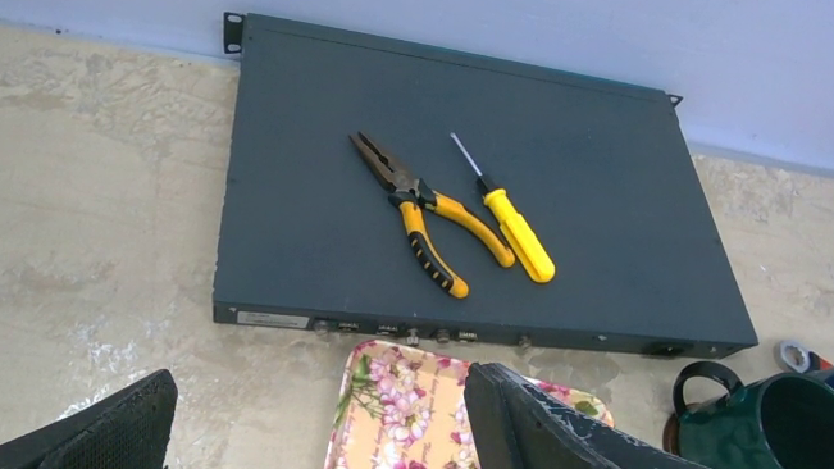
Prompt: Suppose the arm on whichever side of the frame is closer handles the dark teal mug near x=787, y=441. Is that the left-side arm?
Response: no

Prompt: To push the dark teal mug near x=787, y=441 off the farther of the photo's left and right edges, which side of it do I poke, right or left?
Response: right

